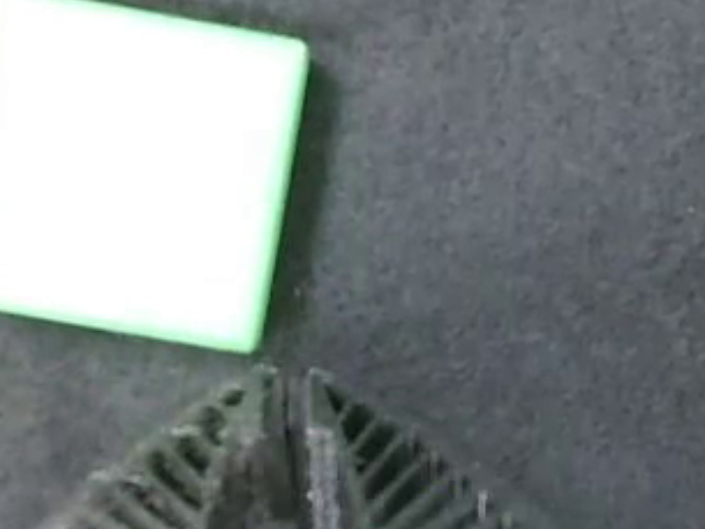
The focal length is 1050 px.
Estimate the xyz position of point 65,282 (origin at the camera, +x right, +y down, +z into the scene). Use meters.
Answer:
(-0.032, 0.002, 0.119)

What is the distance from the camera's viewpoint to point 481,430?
0.429 ft

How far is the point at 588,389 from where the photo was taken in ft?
0.43

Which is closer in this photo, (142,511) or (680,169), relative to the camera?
(142,511)

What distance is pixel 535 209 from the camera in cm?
12.8

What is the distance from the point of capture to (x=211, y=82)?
0.12 m

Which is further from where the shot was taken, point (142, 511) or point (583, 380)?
point (583, 380)

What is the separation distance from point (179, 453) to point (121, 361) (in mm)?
25

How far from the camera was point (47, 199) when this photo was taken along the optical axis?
119 millimetres

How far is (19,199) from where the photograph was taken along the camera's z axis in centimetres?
11.9

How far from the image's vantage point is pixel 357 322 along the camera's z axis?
0.425ft

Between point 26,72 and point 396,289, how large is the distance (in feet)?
0.16

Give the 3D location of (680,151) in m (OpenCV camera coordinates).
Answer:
(0.040, -0.014, 0.128)

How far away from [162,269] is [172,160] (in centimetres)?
1.2

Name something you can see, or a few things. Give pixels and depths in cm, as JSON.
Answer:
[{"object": "green square", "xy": [125, 169], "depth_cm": 11.8}]

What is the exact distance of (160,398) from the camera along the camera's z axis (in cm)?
13.1
